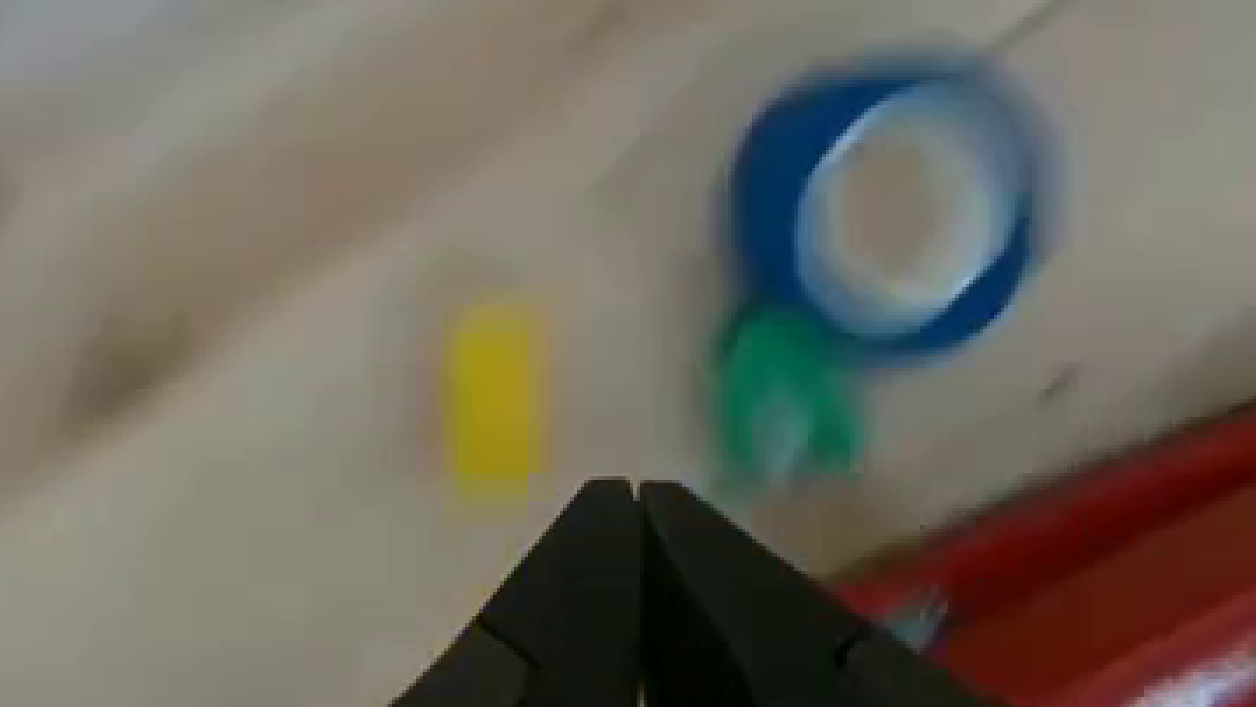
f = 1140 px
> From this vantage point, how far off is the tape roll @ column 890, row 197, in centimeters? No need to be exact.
23 cm
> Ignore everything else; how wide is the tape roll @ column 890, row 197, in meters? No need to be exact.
0.06 m
